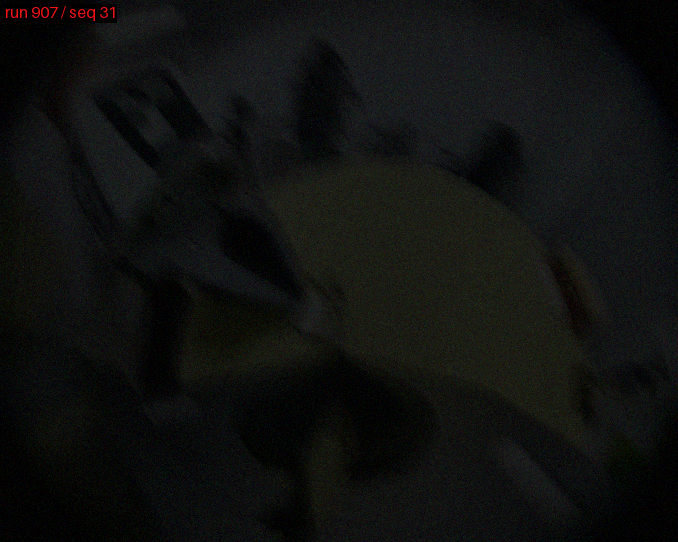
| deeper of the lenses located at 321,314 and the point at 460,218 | the point at 460,218 |
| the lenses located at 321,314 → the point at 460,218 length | 36.2 centimeters |
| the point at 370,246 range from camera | 21.7 centimeters |
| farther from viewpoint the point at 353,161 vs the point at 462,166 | the point at 462,166 |
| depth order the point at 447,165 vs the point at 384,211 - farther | the point at 447,165 |
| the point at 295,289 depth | 14.0 centimeters |
